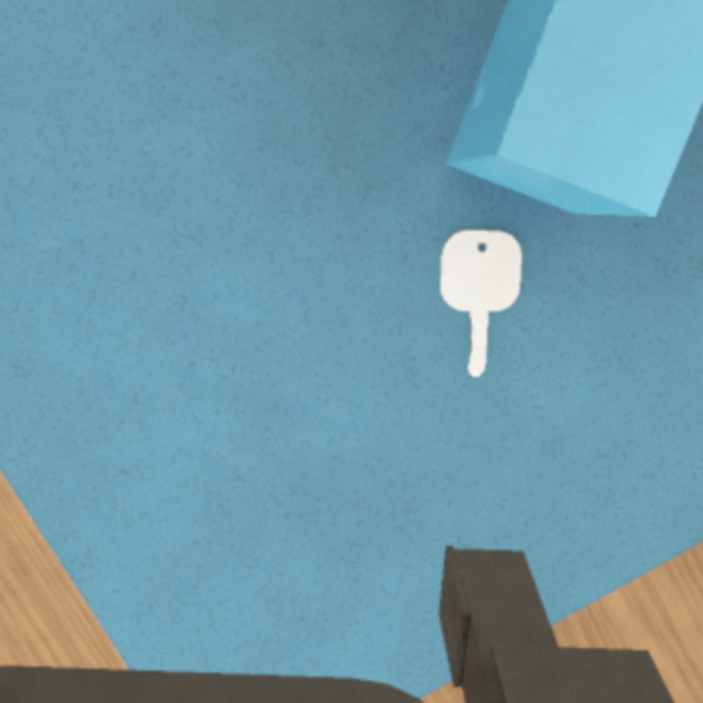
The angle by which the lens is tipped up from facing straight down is 10°.
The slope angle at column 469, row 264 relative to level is 1°.
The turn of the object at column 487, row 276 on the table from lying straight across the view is 88°.
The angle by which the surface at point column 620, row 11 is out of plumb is 90°.
